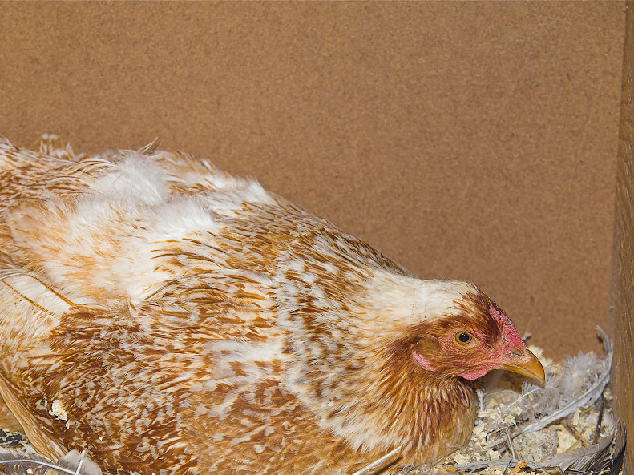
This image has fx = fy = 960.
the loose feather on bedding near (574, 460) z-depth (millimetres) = 521
